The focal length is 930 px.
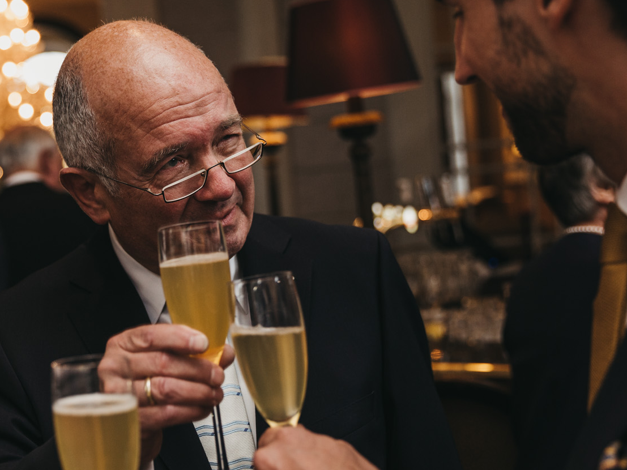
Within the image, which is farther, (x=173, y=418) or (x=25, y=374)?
(x=25, y=374)

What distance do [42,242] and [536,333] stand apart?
5.47ft

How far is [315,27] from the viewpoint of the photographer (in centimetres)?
358

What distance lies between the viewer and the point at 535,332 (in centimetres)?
256

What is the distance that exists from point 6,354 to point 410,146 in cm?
652

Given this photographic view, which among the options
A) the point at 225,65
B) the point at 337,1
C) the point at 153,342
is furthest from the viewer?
the point at 225,65

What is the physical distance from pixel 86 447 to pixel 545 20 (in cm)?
72

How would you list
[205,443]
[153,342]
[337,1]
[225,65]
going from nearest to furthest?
[153,342] → [205,443] → [337,1] → [225,65]

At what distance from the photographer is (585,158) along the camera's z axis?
9.47 feet

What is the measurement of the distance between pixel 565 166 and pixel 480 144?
5.76 meters

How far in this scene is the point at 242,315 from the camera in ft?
4.18

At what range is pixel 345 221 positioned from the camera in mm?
7602

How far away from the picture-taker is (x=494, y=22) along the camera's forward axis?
119cm

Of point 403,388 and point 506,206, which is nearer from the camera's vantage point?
point 403,388

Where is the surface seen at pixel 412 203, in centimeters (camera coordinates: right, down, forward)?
(47, -15, 450)

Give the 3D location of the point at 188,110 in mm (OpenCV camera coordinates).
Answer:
(-233, -232, 1709)

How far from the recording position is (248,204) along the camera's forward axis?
1.78 m

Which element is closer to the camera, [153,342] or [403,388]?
[153,342]

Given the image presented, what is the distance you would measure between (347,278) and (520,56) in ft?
2.35

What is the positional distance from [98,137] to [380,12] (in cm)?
204

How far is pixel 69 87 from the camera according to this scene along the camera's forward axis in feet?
5.96

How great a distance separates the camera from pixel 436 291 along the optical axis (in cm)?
387

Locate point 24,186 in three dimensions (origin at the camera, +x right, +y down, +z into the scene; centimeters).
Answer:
(-112, -19, 349)
